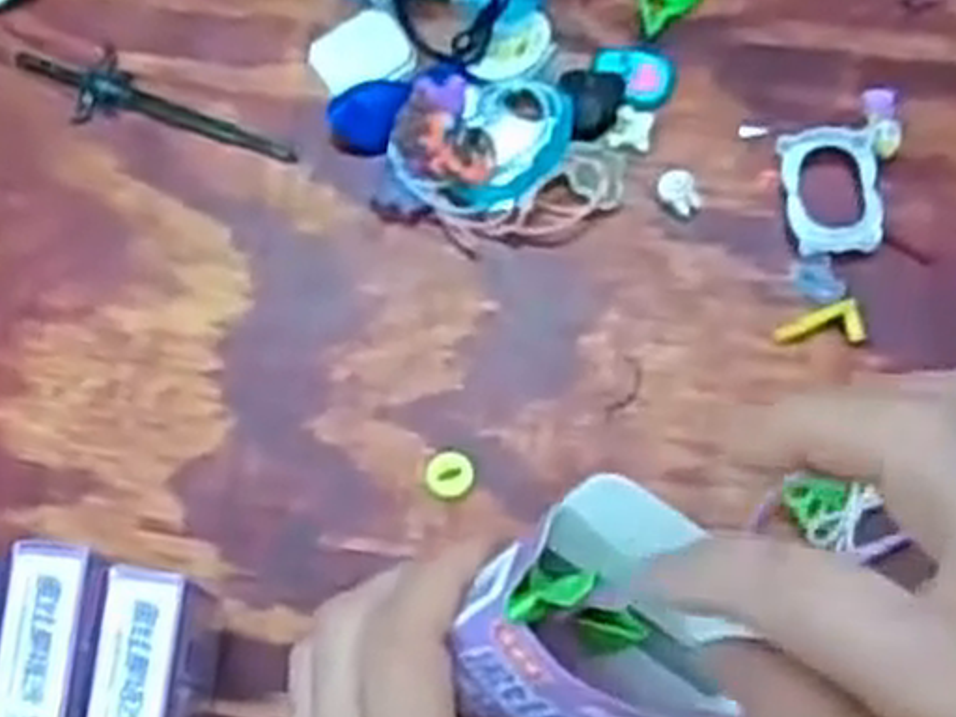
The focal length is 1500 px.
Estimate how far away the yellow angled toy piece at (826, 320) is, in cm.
49.5
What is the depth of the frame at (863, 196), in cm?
50.5
